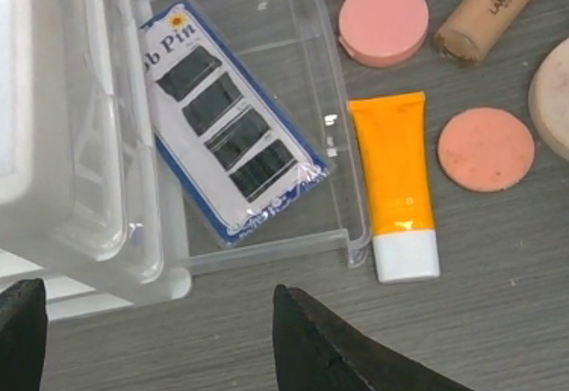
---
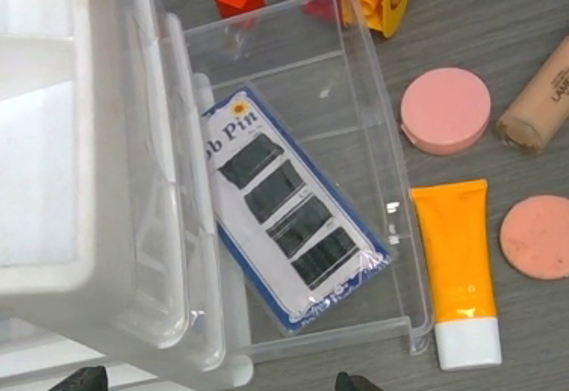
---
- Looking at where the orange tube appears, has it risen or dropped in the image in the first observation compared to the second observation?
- Risen
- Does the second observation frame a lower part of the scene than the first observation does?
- No
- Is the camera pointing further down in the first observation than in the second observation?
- Yes
